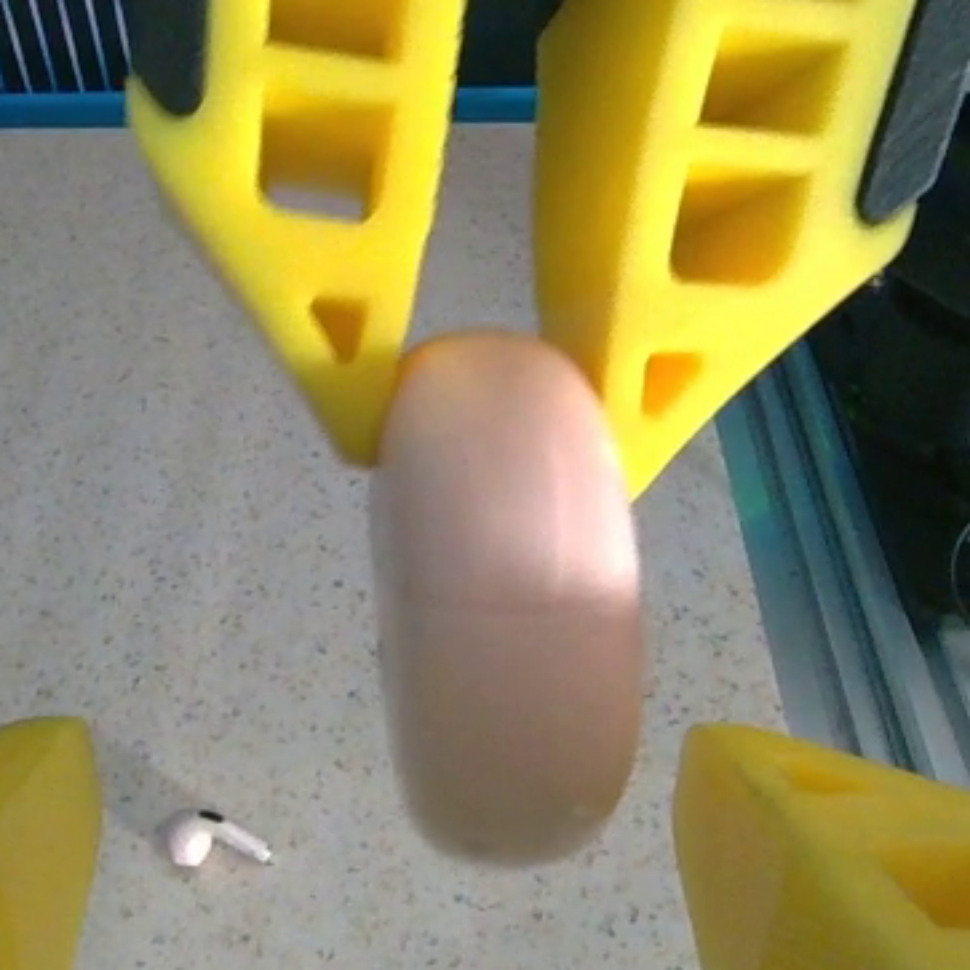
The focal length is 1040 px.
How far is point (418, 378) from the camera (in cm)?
8.8
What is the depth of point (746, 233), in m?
0.095
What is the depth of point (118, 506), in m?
0.422
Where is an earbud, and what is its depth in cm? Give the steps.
Position in the image: (196, 829)
Edges: (166, 840), (252, 834)
Size in the image = sqrt((252 - 166)**2 + (840 - 834)**2) = 86 px
Real size ~ 2.6 cm
Distance = focal length * real size / size in the image = 1040 * 2.6 / 86 = 31.4 cm
